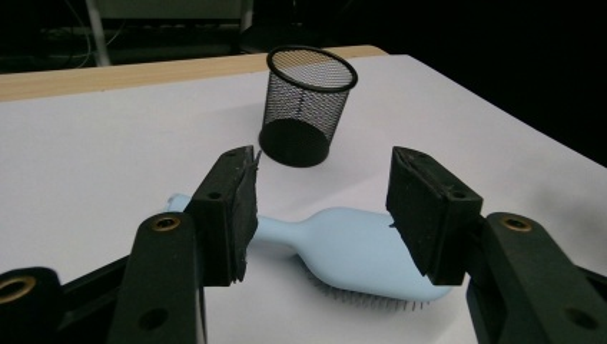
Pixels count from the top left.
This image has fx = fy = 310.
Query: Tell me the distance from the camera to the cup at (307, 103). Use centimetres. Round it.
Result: 28 centimeters.
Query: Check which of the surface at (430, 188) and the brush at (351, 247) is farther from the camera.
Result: The brush at (351, 247).
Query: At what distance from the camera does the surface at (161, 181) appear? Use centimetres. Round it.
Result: 28 centimeters.
